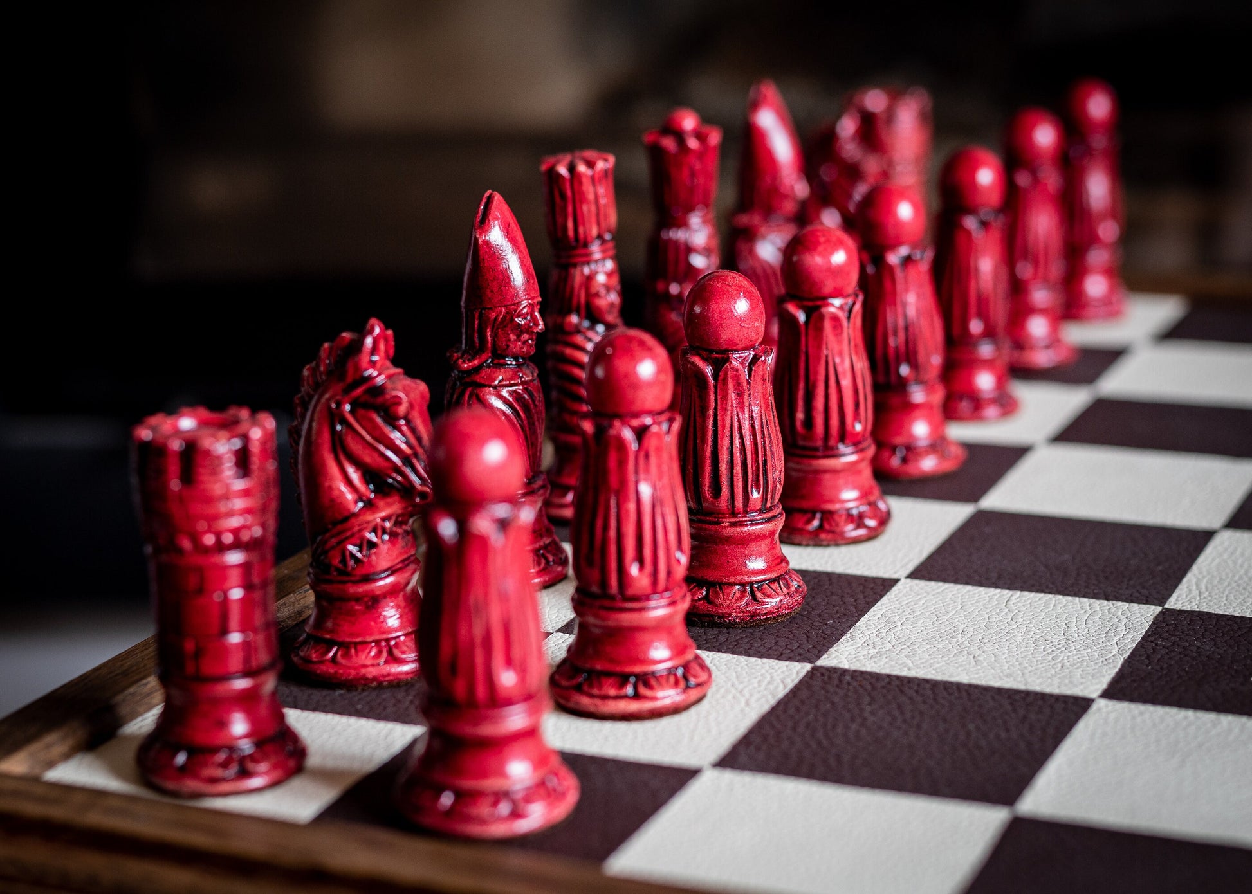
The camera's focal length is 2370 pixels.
Say which is more distant from the camera: the piece pedestal base at (630, 658) or the spot at pixel (931, 485).
Looks like the spot at pixel (931, 485).

distance from the spot at pixel (228, 700) to the pawn's round ball top at (476, 457)? Report lengths in centimetres.
My estimate is 6.3 cm.

How far back from the lens is the pawn's round ball top at (476, 457)? Report lengths in centimetres.
It's roughly 36.7 cm from the lens.

Do you think the spot at pixel (960, 420) or the spot at pixel (228, 700) is closer to the camera?
That would be the spot at pixel (228, 700).

is the spot at pixel (635, 659) further away than 70 cm from cam
True or false?
false

